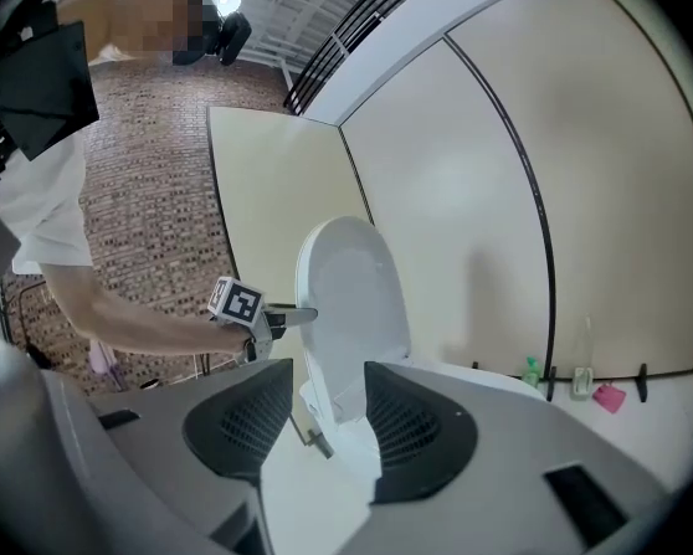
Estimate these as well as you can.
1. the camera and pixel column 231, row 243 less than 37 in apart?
yes
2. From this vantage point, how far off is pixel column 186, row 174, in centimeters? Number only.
161.7
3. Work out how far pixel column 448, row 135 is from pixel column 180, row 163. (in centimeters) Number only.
273.4
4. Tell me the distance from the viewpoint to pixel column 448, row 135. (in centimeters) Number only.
71.4
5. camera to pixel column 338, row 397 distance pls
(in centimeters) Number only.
46.6
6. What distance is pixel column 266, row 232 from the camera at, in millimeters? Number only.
756
